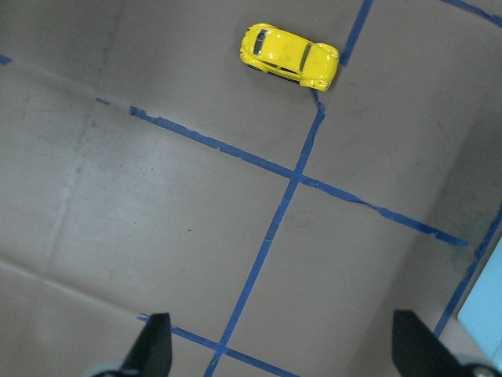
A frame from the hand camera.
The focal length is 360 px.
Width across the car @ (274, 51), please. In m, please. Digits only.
0.045
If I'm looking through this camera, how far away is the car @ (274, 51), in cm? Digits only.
37.5
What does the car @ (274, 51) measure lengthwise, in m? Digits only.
0.106
